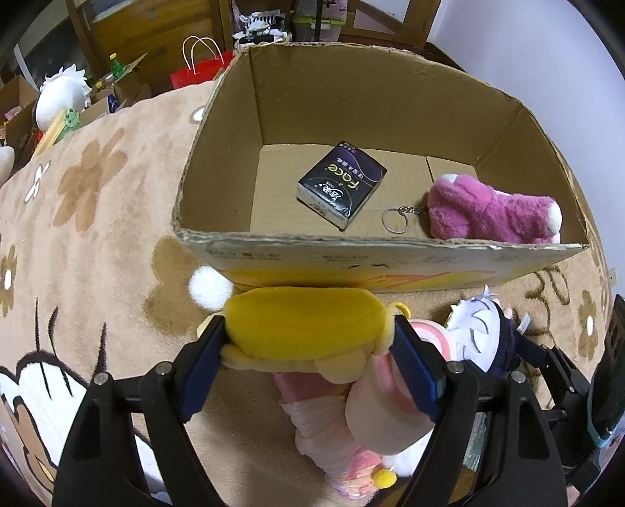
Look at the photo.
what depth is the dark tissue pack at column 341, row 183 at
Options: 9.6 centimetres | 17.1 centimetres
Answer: 17.1 centimetres
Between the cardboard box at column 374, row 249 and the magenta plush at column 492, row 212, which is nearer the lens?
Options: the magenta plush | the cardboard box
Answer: the cardboard box
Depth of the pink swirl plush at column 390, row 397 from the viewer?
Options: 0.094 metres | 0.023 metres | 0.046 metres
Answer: 0.094 metres
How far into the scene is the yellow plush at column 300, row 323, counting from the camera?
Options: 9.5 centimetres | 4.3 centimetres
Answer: 9.5 centimetres
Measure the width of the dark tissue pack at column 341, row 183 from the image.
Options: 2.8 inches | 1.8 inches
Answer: 1.8 inches
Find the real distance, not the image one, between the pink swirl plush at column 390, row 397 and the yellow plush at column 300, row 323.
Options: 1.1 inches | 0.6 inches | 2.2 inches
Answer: 2.2 inches
